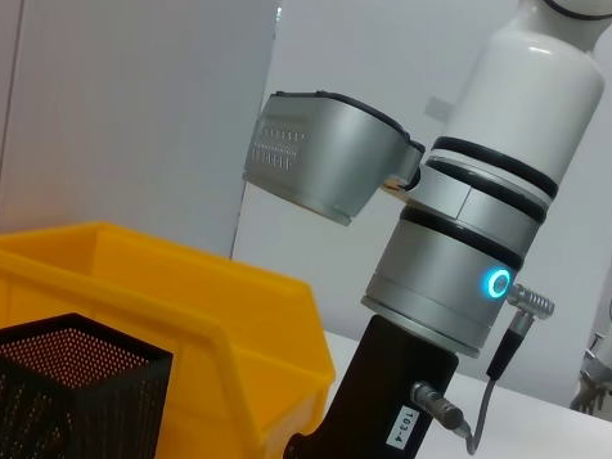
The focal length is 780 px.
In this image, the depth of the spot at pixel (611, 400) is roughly 257cm.
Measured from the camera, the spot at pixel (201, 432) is 46cm away.
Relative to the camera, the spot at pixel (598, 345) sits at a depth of 210cm.
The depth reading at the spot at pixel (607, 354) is 206cm.
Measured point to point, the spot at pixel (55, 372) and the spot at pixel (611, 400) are 246cm apart.
